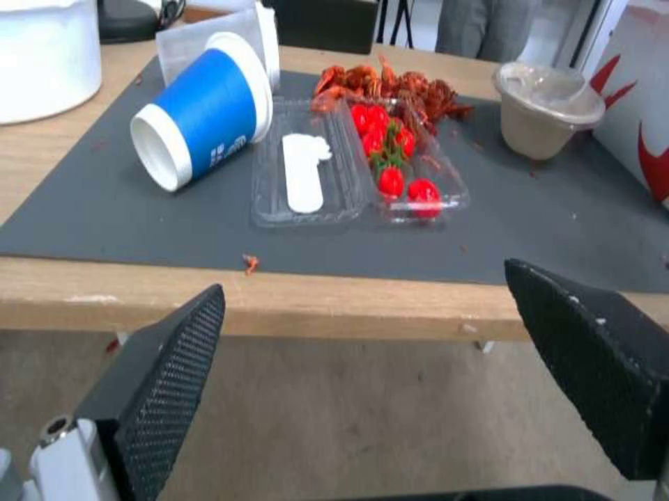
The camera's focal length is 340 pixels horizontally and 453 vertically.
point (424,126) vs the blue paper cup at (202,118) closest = blue paper cup at (202,118)
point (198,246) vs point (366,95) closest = point (198,246)
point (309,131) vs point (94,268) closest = point (94,268)
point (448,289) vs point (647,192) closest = point (448,289)
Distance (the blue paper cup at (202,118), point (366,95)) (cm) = 23.8
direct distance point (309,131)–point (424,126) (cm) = 15.4
